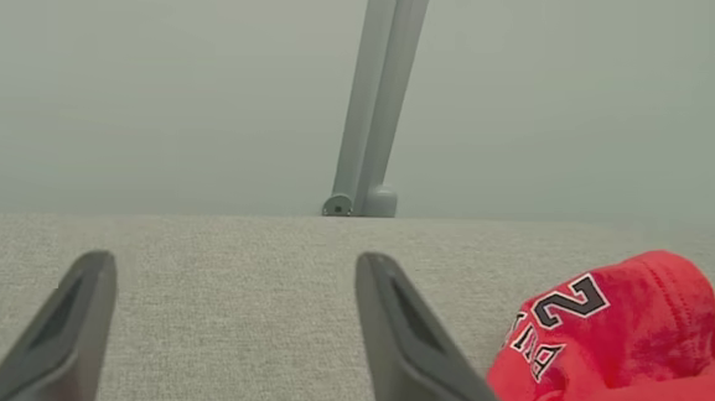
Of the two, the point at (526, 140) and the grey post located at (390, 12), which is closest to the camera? The grey post located at (390, 12), by the look of it.
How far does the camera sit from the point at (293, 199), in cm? About 72.8 cm from the camera.
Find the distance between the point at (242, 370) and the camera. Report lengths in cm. Maybe 25.7 cm.
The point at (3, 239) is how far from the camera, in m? Around 0.316 m.
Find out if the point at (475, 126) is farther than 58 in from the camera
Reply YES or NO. NO.
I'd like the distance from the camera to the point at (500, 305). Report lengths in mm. Around 347 mm.
